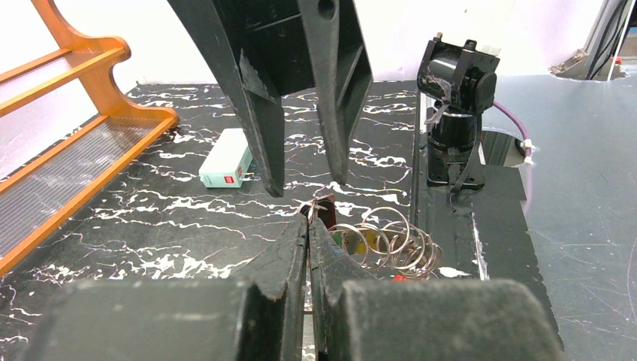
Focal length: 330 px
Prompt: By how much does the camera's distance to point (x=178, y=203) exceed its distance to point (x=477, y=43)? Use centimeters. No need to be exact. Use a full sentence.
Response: Compared with point (x=477, y=43), point (x=178, y=203) is farther from the lens by 10 centimeters.

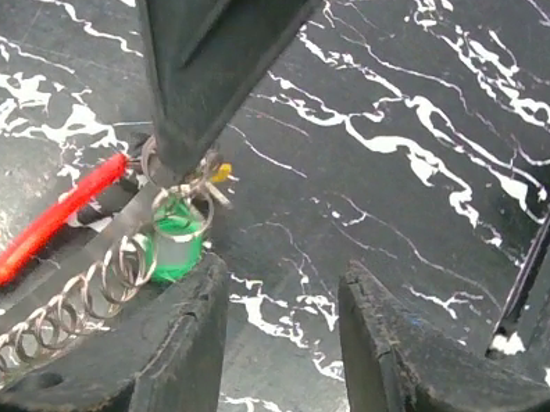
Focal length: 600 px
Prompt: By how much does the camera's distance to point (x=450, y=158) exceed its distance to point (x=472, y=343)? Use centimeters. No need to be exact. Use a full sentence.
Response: Compared with point (x=472, y=343), point (x=450, y=158) is farther from the lens by 6 centimeters.

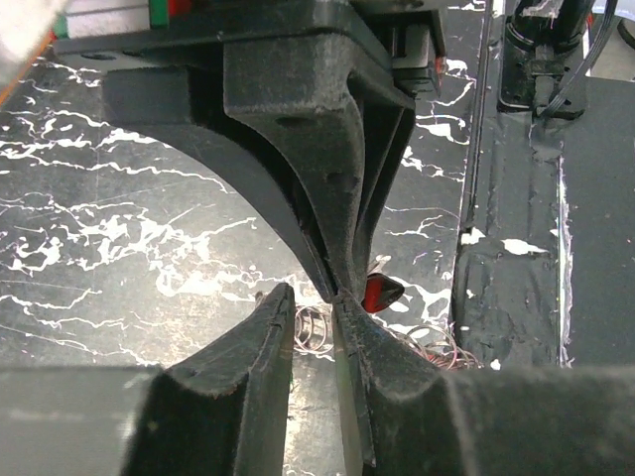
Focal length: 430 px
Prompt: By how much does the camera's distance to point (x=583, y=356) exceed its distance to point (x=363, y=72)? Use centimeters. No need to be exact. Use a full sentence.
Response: Compared with point (x=363, y=72), point (x=583, y=356) is farther from the lens by 19 centimeters.

